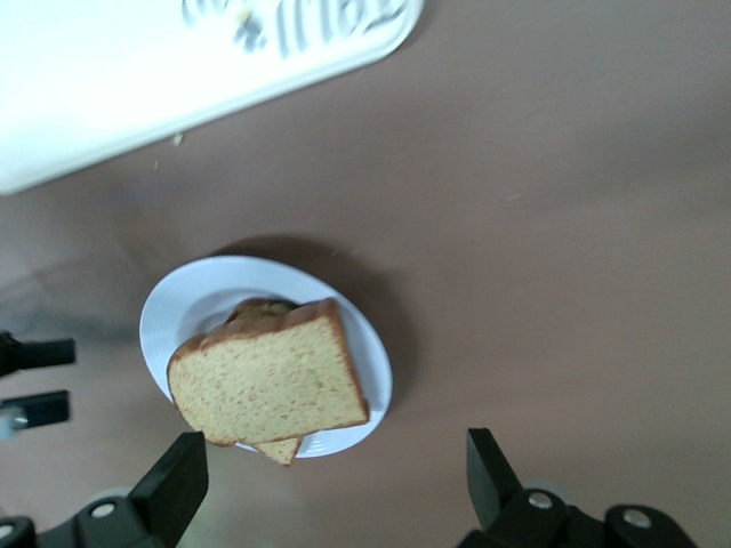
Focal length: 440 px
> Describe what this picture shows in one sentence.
Slices of bread rest on a white plate on a brownish surface, with a white object at the top left and black gripper parts at the edges.
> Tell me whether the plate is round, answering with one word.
Yes
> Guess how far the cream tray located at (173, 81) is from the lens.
Close to 289 mm.
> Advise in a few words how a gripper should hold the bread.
Gently, without squashing it.
